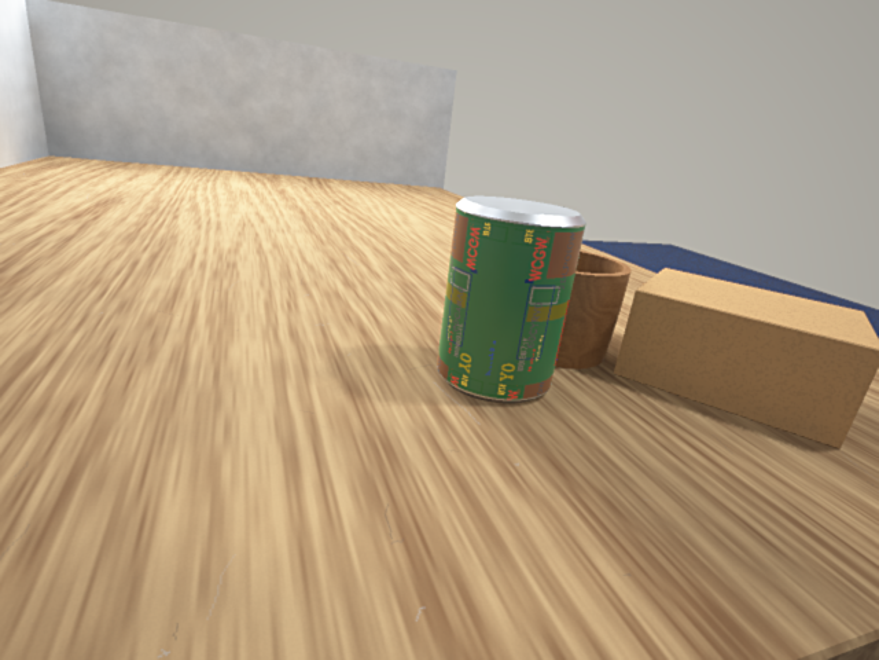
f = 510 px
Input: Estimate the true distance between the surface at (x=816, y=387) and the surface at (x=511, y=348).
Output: 178 mm
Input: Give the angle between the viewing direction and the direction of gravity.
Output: 69°
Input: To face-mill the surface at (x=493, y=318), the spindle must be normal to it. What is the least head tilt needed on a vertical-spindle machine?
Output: 90°
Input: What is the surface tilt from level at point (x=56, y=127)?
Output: 90°
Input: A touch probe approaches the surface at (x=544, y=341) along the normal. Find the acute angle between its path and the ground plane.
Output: 0°
